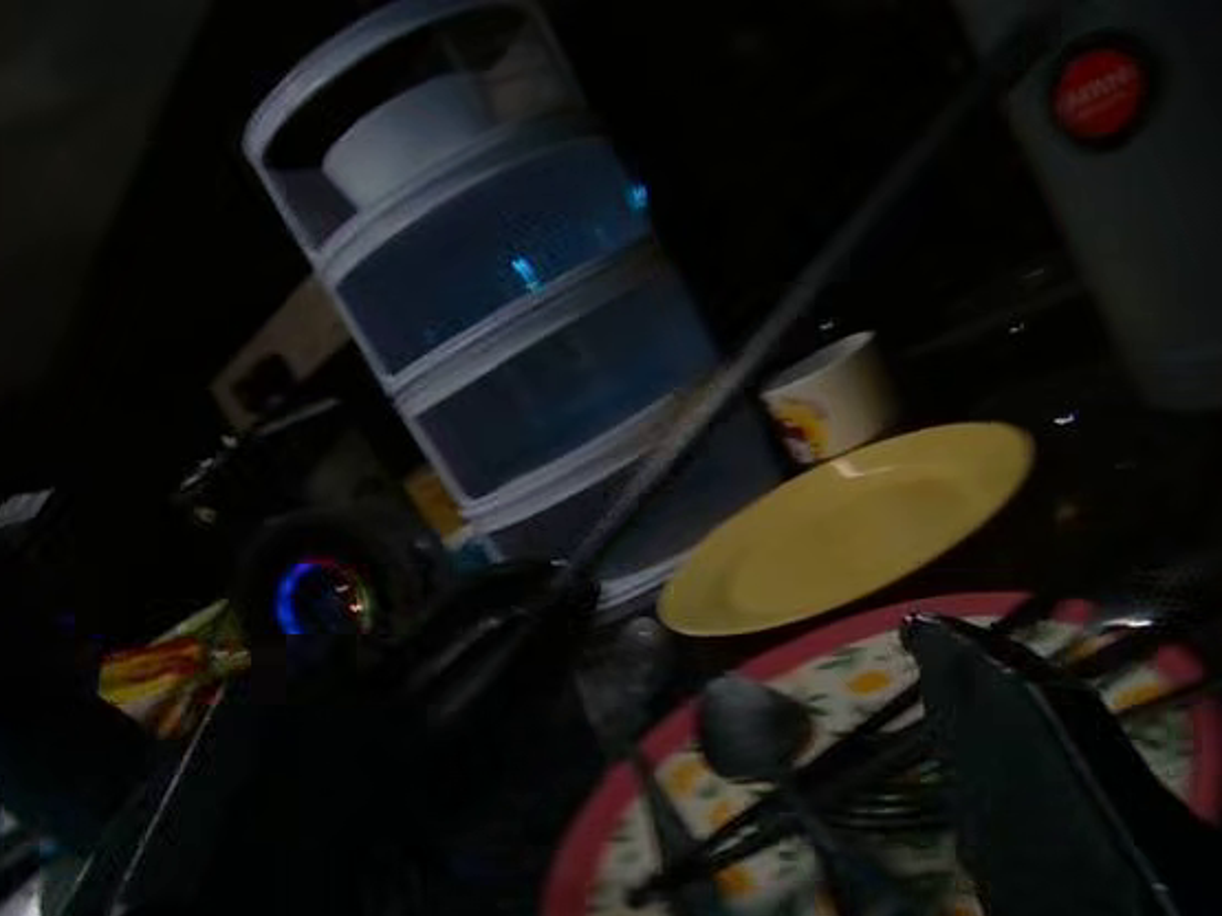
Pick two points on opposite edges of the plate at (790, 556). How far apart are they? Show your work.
Real size ≈ 20.8 cm
Endpoints: (663, 621), (1027, 438)
Size in pixels = √((1027 - 663)² + (621 - 438)²) = 407 px
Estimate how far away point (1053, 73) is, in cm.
35.9
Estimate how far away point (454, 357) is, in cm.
56.1
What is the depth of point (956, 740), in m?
0.09
